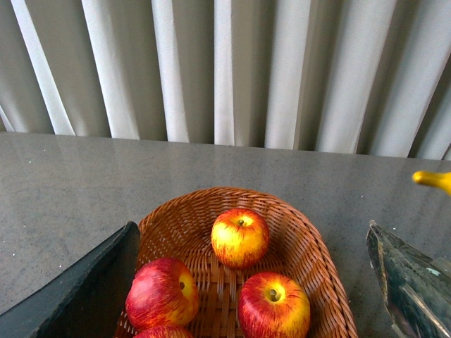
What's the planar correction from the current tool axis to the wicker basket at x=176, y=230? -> Left 0.077 metres, down 0.201 metres
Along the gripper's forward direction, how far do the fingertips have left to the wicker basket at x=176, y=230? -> Roughly 0.228 metres
